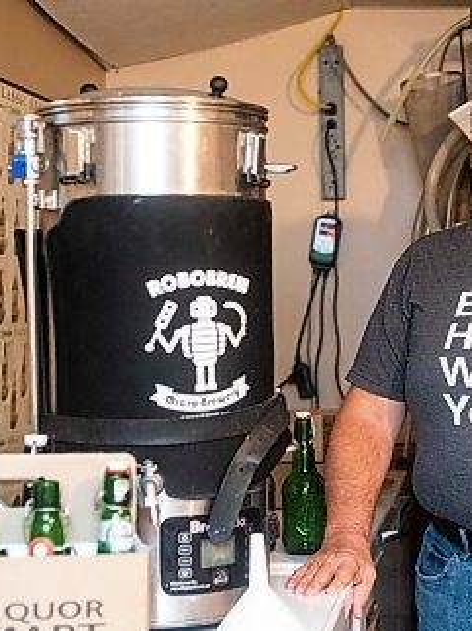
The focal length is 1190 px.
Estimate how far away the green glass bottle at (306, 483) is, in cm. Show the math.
Endpoints: (303, 411), (303, 555)
True span ≈ 24.6 cm
Span in the image = 555 - 411 = 144 px
Depth = focal length · true span / span in the image = 1190 · 24.6 / 144 = 203.3 cm
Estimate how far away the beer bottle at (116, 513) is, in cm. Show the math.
Endpoints: (116, 463), (116, 553)
True span ≈ 9.1 cm
Span in the image = 553 - 463 = 90 px
Depth = focal length · true span / span in the image = 1190 · 9.1 / 90 = 120.3 cm
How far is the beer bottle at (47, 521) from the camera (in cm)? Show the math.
Endpoints: (44, 478), (47, 555)
True span ≈ 7.8 cm
Span in the image = √((47 - 44)² + (555 - 478)²) = 77 px
Depth = focal length · true span / span in the image = 1190 · 7.8 / 77 = 120.5 cm
